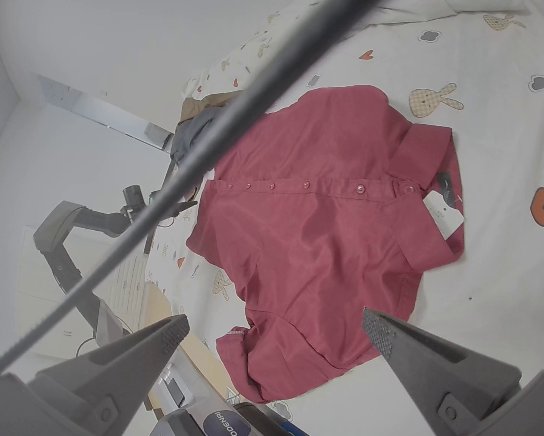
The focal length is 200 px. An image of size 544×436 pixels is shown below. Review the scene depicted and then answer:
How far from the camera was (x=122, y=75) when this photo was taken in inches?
48.87

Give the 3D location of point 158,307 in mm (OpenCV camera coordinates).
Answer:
(-1379, 1065, 2047)

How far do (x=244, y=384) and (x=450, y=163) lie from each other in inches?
16.48

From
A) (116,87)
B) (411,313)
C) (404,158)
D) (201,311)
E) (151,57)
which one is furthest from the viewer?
(116,87)

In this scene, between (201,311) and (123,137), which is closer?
(201,311)

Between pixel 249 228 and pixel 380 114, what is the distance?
31.3cm

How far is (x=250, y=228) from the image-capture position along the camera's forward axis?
409 mm

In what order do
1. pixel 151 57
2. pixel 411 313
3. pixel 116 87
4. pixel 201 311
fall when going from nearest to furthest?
pixel 411 313 < pixel 201 311 < pixel 151 57 < pixel 116 87

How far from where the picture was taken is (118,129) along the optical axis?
2856 millimetres

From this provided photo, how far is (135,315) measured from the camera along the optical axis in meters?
2.13

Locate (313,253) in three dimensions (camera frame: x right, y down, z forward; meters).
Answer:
(0.057, 0.049, 0.266)

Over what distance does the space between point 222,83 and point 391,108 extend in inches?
39.07

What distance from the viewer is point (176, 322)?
77 millimetres

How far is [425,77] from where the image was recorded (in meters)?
0.22

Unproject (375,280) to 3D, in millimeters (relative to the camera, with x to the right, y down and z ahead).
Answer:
(113, 69, 194)

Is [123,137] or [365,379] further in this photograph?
[123,137]

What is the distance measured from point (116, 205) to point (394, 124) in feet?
11.27

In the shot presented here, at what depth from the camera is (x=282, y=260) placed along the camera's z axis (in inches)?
12.31

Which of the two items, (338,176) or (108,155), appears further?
(108,155)

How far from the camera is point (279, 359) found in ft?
0.77

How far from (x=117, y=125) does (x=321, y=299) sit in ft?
13.96

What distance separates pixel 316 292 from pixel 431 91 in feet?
1.11

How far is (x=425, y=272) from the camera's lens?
17.6cm
